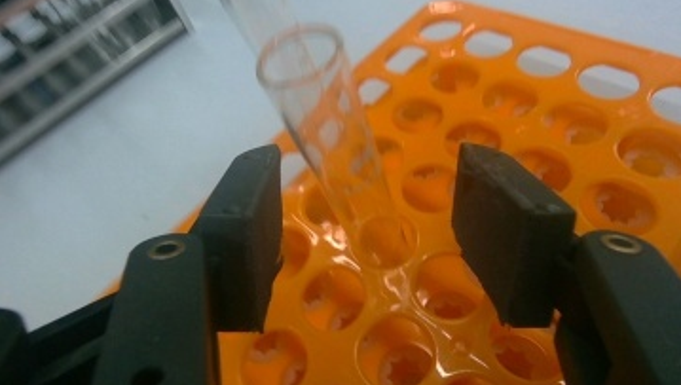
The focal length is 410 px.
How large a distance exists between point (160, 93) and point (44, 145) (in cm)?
8.2

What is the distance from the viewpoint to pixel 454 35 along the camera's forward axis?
16.8 cm

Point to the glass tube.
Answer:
(331, 120)

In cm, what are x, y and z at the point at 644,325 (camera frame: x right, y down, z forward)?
(3.7, 1.6, 5.1)

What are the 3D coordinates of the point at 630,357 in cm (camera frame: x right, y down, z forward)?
(3.4, 2.0, 4.9)

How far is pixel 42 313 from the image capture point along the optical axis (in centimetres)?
19.4

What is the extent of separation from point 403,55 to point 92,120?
216mm

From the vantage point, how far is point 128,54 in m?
0.285

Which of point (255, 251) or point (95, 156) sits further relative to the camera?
point (95, 156)

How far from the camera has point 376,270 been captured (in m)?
0.116

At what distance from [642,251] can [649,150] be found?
0.238 feet

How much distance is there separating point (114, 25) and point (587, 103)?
28.6cm

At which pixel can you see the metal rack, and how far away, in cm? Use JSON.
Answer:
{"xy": [40, 33], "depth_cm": 25.9}

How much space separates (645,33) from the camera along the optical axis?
206mm

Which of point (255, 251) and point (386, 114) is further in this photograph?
point (386, 114)

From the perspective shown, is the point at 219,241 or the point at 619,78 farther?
the point at 619,78

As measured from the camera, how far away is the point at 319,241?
0.125 m

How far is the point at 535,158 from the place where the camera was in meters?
0.127

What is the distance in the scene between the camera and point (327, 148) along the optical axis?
0.256 feet
